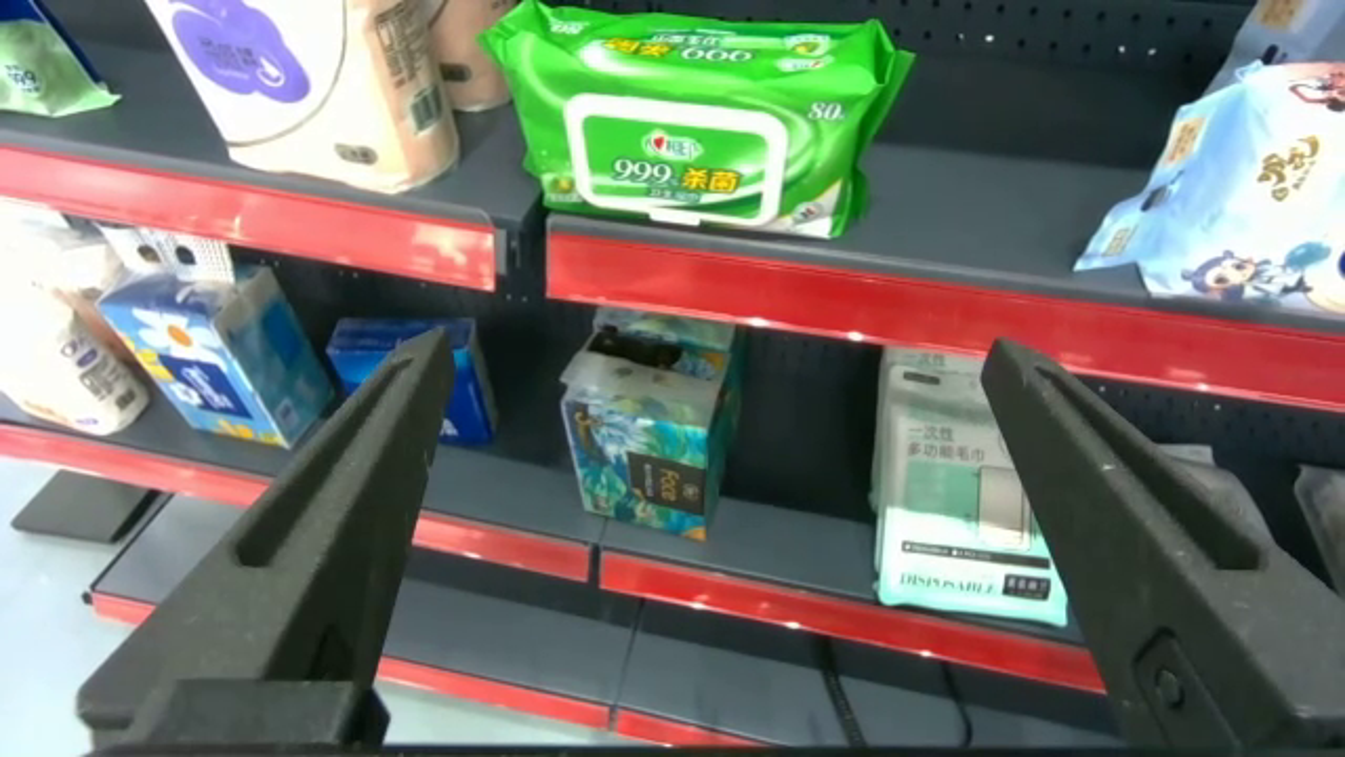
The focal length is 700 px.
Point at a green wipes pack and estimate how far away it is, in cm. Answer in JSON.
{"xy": [702, 118], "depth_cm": 34.5}
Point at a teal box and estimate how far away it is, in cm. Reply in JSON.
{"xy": [213, 335], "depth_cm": 64.4}
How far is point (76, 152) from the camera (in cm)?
46.0
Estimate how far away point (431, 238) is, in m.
0.418
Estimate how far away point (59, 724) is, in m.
1.056
